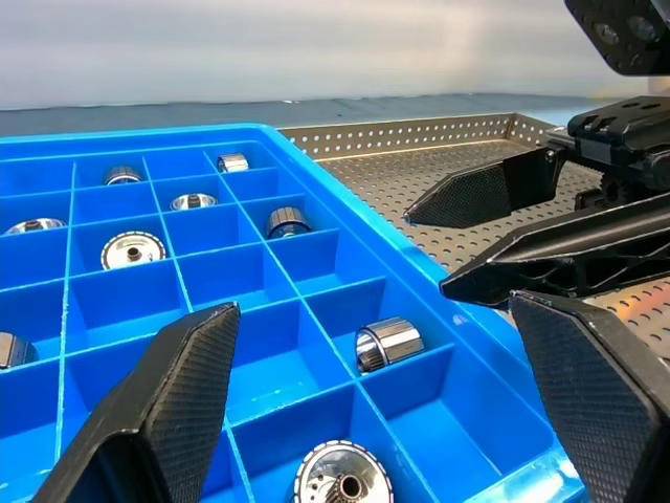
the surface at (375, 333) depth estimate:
19.4 cm
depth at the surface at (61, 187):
31.5 cm
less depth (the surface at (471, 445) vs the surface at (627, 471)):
The surface at (627, 471)
